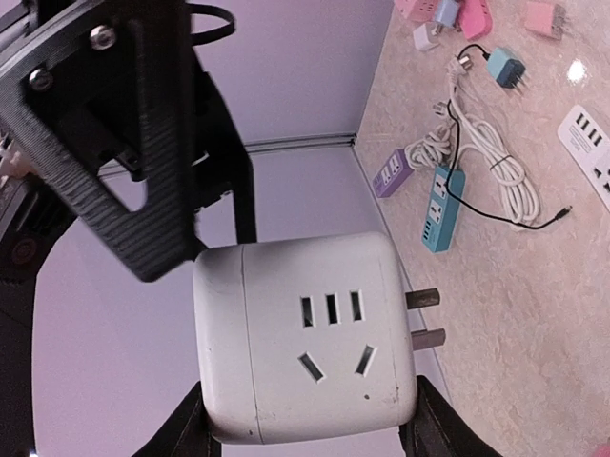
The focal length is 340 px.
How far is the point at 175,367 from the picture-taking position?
0.636 m

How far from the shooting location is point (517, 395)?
415 mm

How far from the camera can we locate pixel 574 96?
10.76 inches

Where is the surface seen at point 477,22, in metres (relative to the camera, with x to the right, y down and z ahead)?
(0.244, -0.295, 0.374)

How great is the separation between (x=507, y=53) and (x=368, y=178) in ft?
1.893

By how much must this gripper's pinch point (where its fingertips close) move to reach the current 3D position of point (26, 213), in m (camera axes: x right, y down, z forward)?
(-0.122, -0.057, 0.015)

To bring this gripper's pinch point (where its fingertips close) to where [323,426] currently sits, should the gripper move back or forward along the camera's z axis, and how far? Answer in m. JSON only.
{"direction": "back", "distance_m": 0.020}

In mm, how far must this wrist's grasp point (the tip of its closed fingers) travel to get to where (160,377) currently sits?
662

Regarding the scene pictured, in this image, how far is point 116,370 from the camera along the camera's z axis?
1.993 ft

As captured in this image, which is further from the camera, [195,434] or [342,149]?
[342,149]

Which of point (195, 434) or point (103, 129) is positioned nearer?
point (195, 434)

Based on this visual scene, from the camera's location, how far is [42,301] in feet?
2.147

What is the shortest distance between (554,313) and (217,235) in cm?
72.3

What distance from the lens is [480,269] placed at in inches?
19.66

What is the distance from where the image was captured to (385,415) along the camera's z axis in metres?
0.075

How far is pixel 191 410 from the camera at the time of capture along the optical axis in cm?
7.2

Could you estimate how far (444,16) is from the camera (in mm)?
392

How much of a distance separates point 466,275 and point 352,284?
1.752 ft

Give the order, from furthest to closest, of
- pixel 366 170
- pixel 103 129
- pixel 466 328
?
pixel 366 170
pixel 466 328
pixel 103 129

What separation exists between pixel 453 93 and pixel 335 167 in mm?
557

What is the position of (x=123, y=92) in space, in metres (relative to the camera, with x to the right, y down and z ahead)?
(-0.056, -0.042, 0.087)

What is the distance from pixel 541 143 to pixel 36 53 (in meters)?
0.464

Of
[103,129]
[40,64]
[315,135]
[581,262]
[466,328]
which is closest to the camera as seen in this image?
[40,64]

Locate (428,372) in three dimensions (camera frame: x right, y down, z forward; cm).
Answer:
(27.1, 31.9, 66.8)

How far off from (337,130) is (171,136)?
98.6 cm

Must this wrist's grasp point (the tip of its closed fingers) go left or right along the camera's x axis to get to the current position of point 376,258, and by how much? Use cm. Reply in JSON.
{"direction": "right", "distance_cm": 1.7}

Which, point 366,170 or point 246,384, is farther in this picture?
point 366,170
